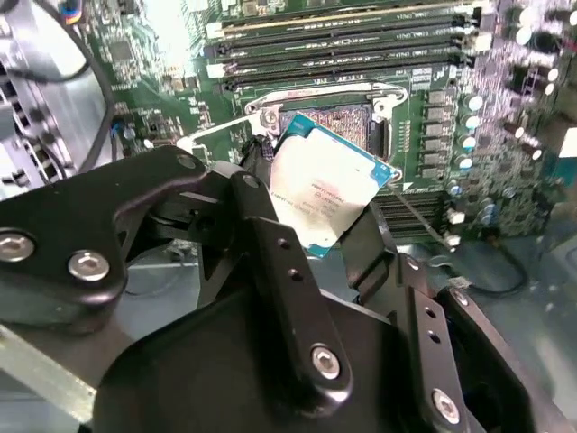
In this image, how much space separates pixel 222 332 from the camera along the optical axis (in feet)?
0.22

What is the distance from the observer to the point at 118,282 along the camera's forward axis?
0.200 ft

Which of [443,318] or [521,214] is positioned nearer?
[443,318]

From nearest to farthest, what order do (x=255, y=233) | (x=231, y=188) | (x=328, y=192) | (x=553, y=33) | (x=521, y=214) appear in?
(x=255, y=233) → (x=231, y=188) → (x=328, y=192) → (x=553, y=33) → (x=521, y=214)

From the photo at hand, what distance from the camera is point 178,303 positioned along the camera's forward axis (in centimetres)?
26.2

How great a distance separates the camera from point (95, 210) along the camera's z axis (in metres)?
0.07

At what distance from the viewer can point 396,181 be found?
25.7cm

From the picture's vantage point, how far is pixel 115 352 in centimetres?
6.0

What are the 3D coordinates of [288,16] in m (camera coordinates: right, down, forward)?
(0.001, -0.112, 0.202)

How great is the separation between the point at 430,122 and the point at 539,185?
0.321 ft

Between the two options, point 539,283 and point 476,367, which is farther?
point 539,283

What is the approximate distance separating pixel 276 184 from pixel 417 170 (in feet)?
0.48

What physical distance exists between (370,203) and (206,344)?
0.10 m

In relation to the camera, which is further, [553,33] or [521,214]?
[521,214]

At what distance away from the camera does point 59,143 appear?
269 mm

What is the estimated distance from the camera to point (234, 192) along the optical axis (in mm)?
104

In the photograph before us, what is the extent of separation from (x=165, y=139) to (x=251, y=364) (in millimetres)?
210

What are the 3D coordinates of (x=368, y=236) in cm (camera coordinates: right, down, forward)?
(3.1, 0.9, 13.9)

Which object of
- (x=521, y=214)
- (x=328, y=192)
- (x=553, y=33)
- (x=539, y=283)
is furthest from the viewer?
(x=521, y=214)

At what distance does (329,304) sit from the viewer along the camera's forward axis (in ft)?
0.28

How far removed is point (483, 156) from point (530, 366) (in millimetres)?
133

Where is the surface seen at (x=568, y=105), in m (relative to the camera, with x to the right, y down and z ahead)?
(0.168, -0.065, 0.211)

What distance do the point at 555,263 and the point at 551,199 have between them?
45 millimetres
